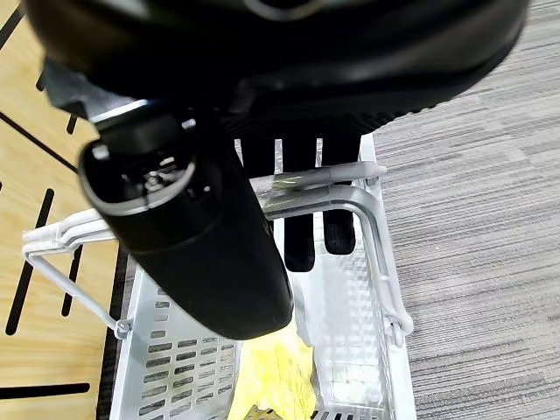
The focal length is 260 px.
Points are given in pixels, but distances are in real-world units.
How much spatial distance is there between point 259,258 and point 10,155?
24.76 inches

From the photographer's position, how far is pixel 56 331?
463 mm

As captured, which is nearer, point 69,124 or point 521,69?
point 69,124

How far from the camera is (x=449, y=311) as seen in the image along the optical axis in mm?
541

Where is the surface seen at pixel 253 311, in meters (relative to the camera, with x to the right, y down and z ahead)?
(-0.008, 0.029, 0.081)

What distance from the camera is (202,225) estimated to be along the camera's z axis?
5.9cm

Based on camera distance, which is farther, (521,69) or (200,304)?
(521,69)

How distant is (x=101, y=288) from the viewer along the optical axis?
592mm

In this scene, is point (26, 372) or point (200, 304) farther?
point (26, 372)

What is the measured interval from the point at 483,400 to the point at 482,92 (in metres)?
0.83

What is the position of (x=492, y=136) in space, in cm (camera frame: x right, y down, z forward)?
(58.1, -22.4, 72.0)

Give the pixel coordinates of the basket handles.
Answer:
[349,187]

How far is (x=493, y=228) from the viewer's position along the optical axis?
603mm

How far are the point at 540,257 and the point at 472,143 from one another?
0.33m

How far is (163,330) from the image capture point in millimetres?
307

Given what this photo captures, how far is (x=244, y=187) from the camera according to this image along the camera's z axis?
0.07 metres

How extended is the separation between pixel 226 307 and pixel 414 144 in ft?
2.71

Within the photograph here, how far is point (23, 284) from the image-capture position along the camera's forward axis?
43.1 cm
